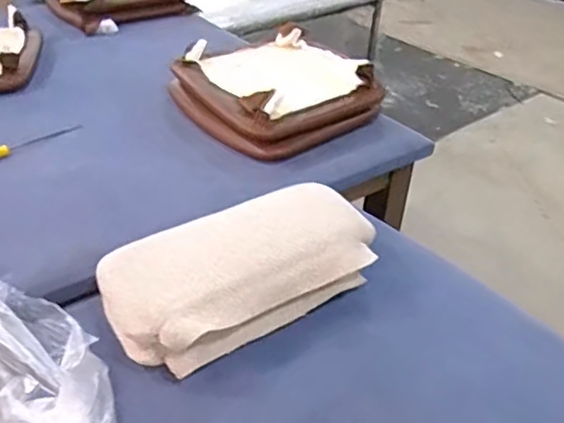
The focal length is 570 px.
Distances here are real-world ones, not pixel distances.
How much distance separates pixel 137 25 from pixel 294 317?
149.0cm

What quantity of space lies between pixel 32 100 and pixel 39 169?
306 mm

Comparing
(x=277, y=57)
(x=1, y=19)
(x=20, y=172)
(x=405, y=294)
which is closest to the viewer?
(x=405, y=294)

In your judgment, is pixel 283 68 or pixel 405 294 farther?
pixel 283 68

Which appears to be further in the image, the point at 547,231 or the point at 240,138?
the point at 547,231

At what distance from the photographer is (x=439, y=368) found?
87.4 centimetres

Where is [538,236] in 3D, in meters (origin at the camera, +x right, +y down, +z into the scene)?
(1.142, 0.112, 2.554)

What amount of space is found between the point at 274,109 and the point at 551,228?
1.797 meters

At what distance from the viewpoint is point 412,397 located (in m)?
0.841

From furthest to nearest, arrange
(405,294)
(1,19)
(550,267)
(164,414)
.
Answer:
(550,267) → (1,19) → (405,294) → (164,414)

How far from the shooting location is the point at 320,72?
1374 mm

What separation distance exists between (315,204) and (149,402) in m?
0.412

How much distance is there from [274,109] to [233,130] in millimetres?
116

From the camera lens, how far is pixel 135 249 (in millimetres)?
897

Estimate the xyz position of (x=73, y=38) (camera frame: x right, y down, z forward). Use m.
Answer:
(-0.713, -0.593, 1.921)

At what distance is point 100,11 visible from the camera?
75.66 inches

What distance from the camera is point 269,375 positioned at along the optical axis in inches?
33.32

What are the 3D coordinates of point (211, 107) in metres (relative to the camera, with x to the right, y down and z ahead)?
(-0.169, -0.251, 1.364)

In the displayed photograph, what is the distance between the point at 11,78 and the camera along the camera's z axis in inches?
60.81

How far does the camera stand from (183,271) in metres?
0.856

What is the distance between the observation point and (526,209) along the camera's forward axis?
259.1 cm

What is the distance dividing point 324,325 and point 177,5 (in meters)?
1.544

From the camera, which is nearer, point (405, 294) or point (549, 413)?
point (549, 413)
